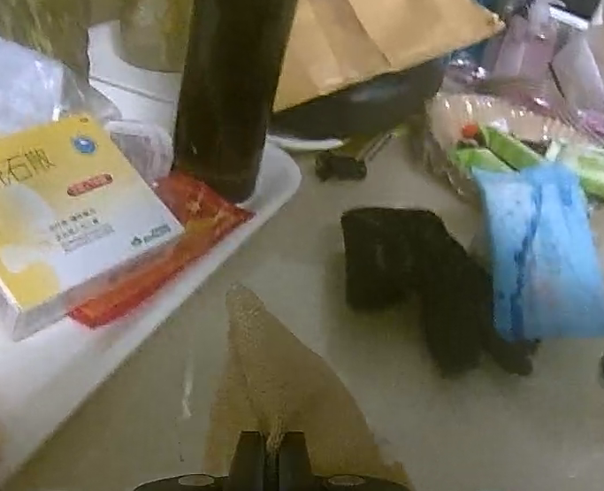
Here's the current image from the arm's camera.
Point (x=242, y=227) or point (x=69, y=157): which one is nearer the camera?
point (x=69, y=157)
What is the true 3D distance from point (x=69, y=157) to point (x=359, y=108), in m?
0.244 metres
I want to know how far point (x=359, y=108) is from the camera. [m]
0.503 metres
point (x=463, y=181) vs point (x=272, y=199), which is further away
point (x=463, y=181)
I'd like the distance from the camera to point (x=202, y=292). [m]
0.358 metres
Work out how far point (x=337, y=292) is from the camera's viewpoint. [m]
0.388 metres
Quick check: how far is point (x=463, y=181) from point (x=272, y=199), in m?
0.181 metres
